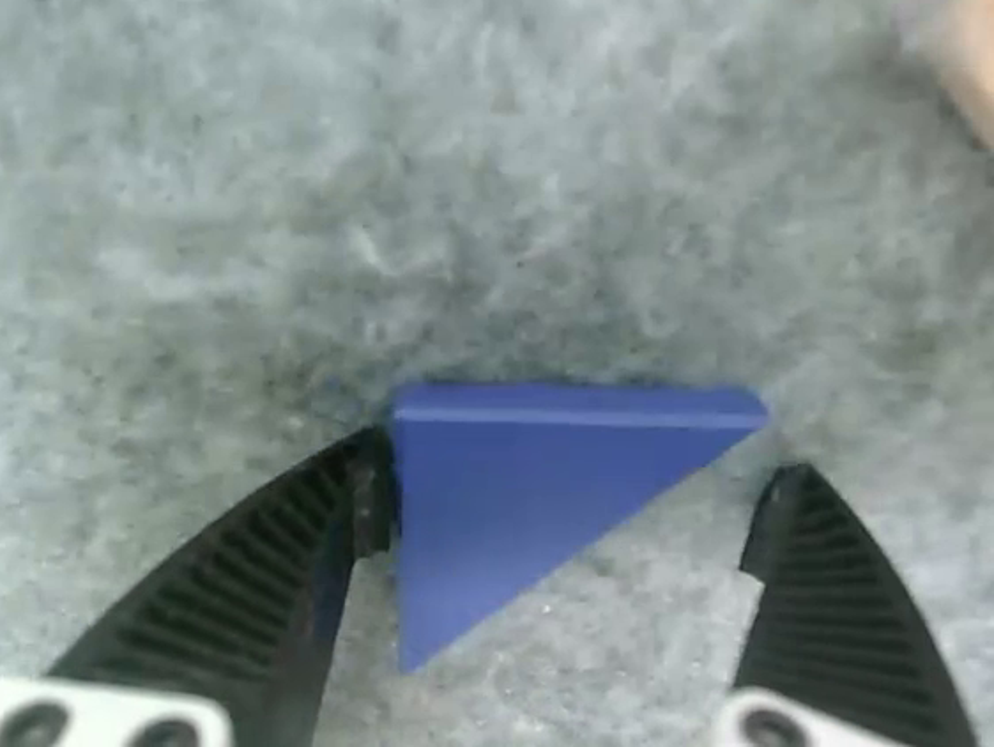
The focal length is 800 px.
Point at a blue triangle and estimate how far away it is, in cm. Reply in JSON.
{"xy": [526, 471], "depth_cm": 12.3}
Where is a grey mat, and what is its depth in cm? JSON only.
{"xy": [395, 110], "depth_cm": 11.2}
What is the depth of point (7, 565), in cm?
15.3
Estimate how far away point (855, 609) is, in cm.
9.2
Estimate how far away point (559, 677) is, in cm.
15.1
